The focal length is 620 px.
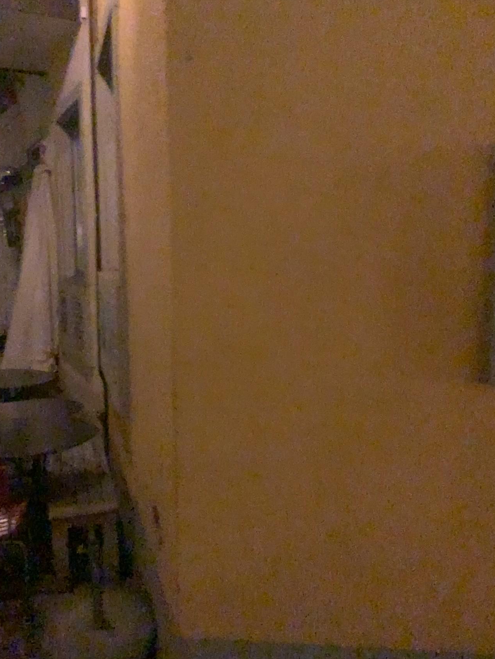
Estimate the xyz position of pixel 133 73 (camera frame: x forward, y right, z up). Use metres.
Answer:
(2.84, -0.53, 1.19)

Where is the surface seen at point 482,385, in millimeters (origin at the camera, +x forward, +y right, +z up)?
(1901, 718, -170)

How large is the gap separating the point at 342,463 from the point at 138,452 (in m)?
1.31

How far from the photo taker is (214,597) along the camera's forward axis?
2.08 m

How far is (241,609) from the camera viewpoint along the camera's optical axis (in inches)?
81.8

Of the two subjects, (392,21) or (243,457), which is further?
(243,457)

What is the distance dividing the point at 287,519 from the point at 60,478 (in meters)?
2.00

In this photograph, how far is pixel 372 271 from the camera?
1.87m

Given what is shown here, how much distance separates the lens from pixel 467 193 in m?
1.82

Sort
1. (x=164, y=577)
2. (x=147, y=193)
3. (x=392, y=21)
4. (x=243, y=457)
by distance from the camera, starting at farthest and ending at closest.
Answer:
(x=147, y=193)
(x=164, y=577)
(x=243, y=457)
(x=392, y=21)

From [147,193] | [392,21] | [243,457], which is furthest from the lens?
[147,193]

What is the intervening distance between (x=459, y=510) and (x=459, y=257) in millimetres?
795

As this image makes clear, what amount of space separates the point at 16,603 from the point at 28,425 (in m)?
1.00

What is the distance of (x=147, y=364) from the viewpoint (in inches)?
113

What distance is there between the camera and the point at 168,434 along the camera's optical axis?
6.80 ft

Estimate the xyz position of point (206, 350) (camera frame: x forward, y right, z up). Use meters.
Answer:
(1.95, -0.13, -0.07)

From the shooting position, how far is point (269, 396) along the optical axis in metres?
1.96

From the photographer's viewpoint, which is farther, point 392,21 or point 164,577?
point 164,577

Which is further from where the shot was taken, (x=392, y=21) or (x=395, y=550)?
(x=395, y=550)

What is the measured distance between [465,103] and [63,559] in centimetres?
279

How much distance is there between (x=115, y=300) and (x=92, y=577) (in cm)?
140

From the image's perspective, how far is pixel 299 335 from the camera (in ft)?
6.30

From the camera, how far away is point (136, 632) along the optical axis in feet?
8.27
